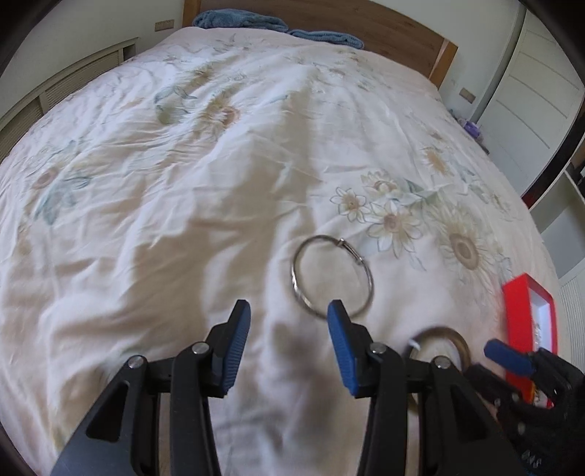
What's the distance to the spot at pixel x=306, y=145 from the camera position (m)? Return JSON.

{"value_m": 0.238}

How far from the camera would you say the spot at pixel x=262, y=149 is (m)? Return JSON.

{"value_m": 0.188}

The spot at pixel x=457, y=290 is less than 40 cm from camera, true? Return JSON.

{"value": true}

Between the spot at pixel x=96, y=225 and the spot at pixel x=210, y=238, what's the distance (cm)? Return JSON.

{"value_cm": 10.4}

